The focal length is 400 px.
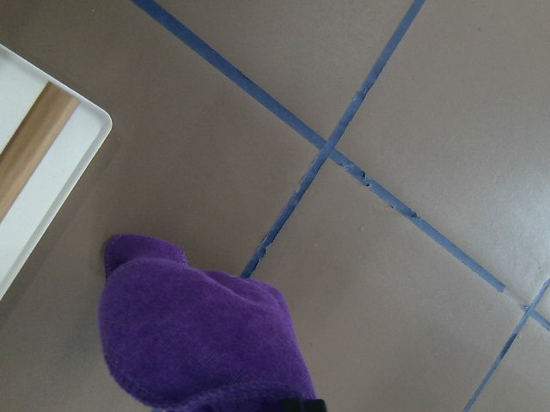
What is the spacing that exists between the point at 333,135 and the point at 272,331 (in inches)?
8.06

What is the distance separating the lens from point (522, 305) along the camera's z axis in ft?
1.74

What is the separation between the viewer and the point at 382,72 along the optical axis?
364mm

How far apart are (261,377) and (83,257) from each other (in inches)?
7.42

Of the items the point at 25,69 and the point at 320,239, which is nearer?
the point at 25,69

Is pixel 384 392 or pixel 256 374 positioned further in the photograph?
pixel 384 392

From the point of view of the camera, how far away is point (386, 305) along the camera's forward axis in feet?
1.43

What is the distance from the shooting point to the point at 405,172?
1.320ft

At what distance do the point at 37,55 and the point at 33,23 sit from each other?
19 mm

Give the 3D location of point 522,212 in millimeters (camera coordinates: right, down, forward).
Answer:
(302, 5, 486)

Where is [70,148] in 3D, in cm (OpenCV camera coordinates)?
(-14.4, -4.3, 28.2)

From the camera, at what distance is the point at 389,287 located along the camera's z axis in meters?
0.43

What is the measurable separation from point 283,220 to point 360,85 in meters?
0.14

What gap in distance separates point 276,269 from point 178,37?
0.691 ft

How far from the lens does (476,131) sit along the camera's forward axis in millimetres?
426

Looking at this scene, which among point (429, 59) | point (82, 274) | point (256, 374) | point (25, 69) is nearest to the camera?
point (256, 374)

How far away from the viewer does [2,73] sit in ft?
0.84

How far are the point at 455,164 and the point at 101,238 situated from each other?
1.155ft

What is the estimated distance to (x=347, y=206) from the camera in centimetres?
38.5

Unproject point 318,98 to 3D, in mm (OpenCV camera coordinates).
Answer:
(37, -95, 346)

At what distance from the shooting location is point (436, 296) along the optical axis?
0.46 metres

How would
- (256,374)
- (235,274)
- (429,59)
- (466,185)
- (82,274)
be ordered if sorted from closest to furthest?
(256,374) → (82,274) → (235,274) → (429,59) → (466,185)

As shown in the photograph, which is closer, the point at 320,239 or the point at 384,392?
the point at 320,239
